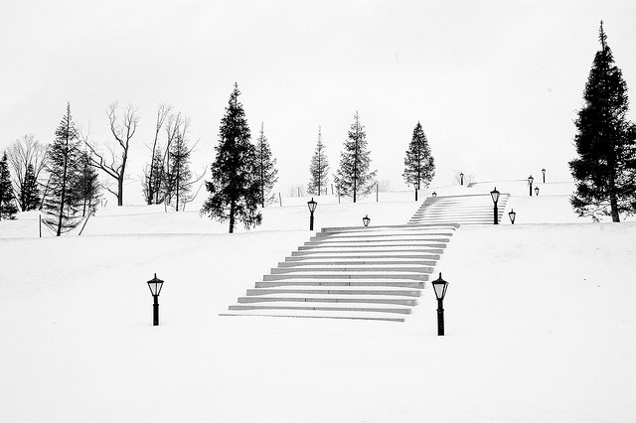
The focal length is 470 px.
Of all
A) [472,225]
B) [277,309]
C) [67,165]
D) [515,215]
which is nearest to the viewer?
[277,309]

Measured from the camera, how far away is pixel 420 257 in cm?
1290

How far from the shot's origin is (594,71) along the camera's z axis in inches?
848

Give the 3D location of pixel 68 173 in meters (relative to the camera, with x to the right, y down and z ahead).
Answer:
(-17.89, -2.74, 33.50)

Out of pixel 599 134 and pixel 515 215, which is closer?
pixel 599 134

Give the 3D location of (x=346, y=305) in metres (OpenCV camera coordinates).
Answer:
(0.65, 2.14, 10.67)

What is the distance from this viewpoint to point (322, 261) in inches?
535

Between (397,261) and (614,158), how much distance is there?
13.4 metres

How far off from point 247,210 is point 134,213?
15411 millimetres

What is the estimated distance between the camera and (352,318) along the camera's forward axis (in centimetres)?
1002

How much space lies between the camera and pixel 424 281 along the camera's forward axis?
452 inches

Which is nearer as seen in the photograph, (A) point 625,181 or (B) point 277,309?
(B) point 277,309

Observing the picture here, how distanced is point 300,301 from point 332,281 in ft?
3.39

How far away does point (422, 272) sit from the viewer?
39.2 ft

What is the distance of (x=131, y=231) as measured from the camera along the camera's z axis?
1352 inches

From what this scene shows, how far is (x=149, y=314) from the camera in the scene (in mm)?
11578

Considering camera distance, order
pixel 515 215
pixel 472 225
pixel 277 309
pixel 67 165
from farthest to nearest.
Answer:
pixel 67 165 → pixel 515 215 → pixel 472 225 → pixel 277 309

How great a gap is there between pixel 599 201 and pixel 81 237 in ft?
76.9

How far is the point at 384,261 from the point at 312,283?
2103 millimetres

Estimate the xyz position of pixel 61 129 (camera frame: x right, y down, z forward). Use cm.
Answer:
(-1839, -587, 3350)

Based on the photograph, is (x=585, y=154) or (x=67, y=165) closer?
(x=585, y=154)

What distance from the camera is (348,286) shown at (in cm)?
1166

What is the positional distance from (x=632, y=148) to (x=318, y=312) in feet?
57.0
